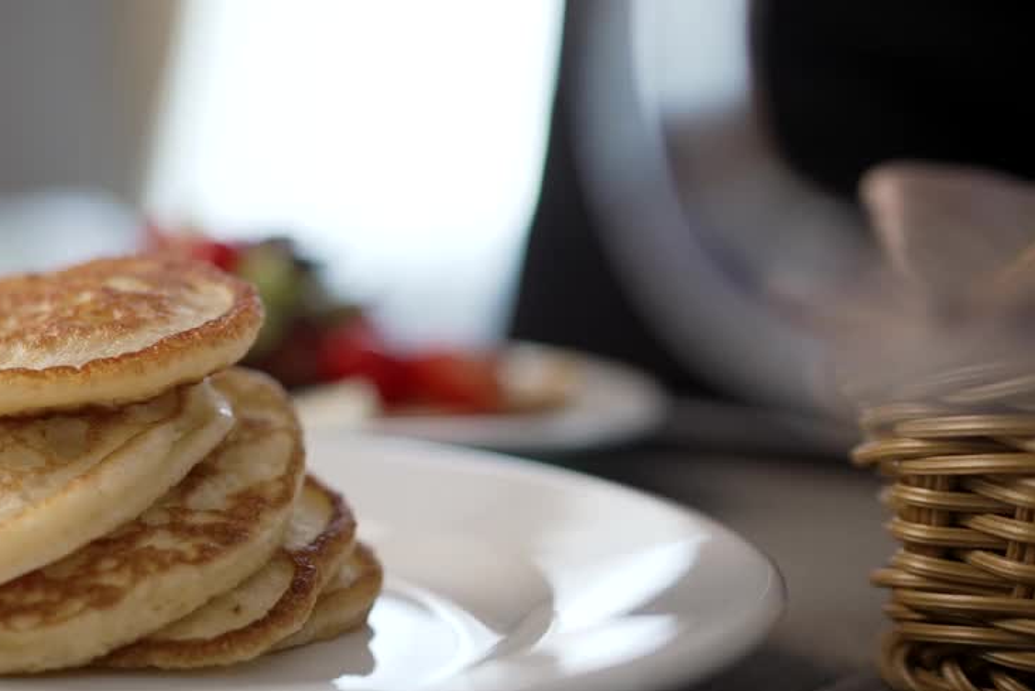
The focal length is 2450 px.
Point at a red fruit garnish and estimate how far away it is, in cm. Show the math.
Position in the image: (455, 380)
Edge pixels: (404, 373), (504, 390)
Size in pixels = √((504 - 404)² + (390 - 373)²) = 101 px
True size ≈ 3.2 cm
Distance from the camera = focal length × true size / size in pixels = 2450 × 3.2 / 101 = 77.6 cm
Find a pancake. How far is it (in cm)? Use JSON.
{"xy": [20, 352], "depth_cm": 43.4}
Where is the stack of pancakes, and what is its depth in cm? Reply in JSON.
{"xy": [45, 485], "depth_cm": 42.3}
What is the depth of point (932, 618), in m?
0.440
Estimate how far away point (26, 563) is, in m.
0.416
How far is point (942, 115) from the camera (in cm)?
81.2
